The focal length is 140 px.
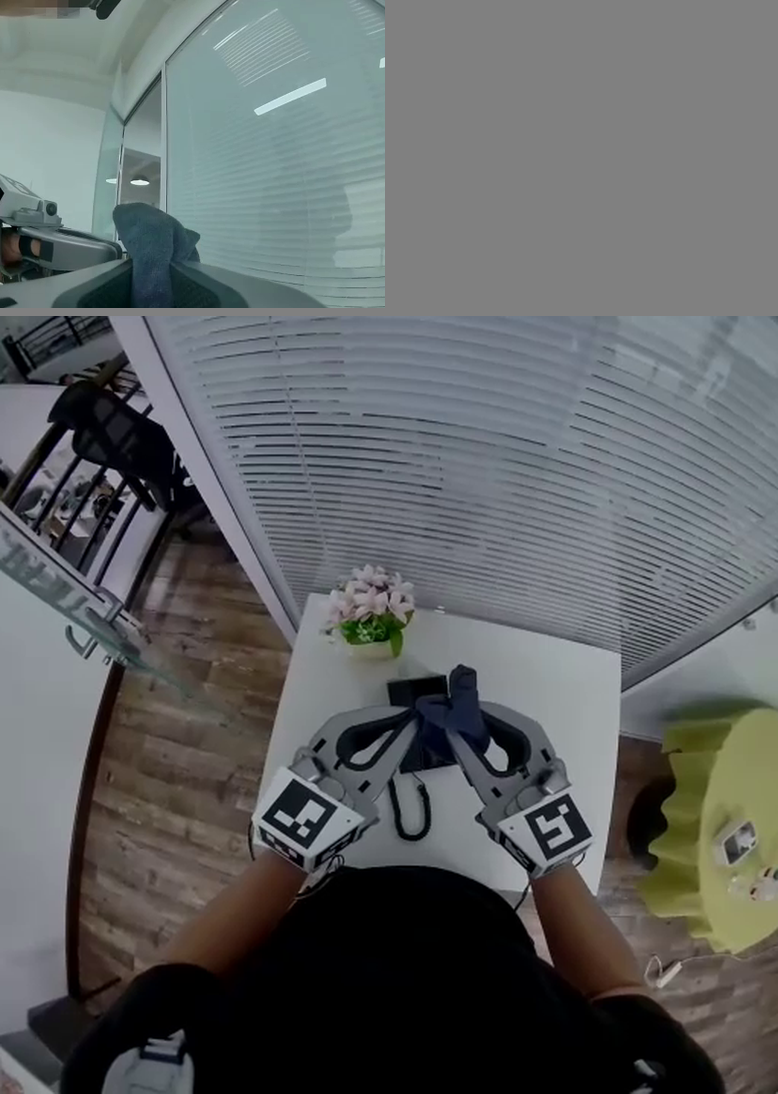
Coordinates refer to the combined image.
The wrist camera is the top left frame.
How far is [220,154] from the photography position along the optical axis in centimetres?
51.9

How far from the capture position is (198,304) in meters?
0.053

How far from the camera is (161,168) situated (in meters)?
0.730

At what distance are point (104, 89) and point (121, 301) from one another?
2.290 meters

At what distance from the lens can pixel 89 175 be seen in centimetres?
124.0

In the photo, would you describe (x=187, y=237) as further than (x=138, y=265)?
Yes

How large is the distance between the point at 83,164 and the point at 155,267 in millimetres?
1616

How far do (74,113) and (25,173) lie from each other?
0.894 m

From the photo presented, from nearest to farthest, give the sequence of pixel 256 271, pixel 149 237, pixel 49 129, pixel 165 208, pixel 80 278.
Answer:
pixel 80 278 < pixel 149 237 < pixel 256 271 < pixel 165 208 < pixel 49 129

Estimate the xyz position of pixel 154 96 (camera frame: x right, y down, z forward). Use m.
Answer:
(-0.313, -0.514, 1.231)

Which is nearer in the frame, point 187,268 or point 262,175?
point 187,268

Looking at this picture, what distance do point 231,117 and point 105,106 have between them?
175.5 cm

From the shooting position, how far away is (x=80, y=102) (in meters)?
1.426

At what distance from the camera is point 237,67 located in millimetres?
555

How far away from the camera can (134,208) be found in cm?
9.5

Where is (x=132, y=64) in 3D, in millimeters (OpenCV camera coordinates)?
(-796, -1392, 1918)

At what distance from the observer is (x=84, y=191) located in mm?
1148
